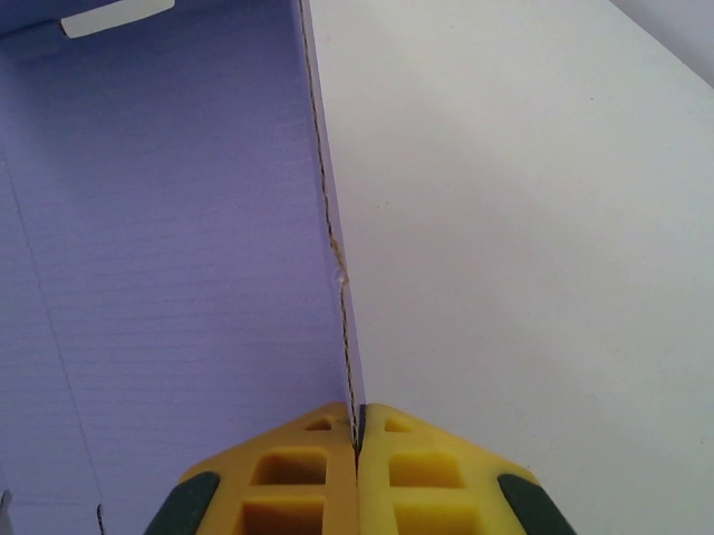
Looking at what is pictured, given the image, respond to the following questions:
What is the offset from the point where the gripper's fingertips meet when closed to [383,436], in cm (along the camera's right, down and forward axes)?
(0.3, -0.6, -1.8)

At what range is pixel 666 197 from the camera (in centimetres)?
29.7

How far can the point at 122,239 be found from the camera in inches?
5.32

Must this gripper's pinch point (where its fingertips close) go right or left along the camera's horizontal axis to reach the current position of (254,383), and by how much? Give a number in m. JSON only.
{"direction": "left", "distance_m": 0.033}

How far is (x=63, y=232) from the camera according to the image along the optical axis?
13.8 centimetres

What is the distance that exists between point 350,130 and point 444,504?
0.245m

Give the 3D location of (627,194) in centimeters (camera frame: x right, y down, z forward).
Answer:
(18.1, -4.9, 29.3)

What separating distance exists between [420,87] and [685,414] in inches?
10.02

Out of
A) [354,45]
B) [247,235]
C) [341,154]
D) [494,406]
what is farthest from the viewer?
[354,45]

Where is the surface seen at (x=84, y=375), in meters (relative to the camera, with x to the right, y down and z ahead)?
(-0.092, 0.036, 0.144)

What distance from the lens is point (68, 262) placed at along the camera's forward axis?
139mm

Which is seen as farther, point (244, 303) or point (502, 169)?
point (502, 169)

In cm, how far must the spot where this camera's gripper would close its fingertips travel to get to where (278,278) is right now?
5.4

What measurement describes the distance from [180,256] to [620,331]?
0.799ft

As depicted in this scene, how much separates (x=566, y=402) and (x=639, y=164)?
0.605 ft

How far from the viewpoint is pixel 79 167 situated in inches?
5.28

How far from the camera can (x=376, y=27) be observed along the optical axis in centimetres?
31.1

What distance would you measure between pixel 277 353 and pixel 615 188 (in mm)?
267

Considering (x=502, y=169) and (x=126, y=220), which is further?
(x=502, y=169)

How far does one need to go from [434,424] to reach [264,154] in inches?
6.20

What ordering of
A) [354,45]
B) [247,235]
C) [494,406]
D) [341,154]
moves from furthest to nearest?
[354,45], [341,154], [494,406], [247,235]

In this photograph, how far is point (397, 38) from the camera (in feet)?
1.017

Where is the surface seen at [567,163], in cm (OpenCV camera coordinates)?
(14.1, -7.0, 29.4)

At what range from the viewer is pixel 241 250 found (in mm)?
130

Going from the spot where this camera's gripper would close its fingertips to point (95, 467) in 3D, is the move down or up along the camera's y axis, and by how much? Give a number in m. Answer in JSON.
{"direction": "down", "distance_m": 0.034}

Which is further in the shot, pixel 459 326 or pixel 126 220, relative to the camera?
pixel 459 326

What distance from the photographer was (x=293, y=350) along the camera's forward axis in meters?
0.131
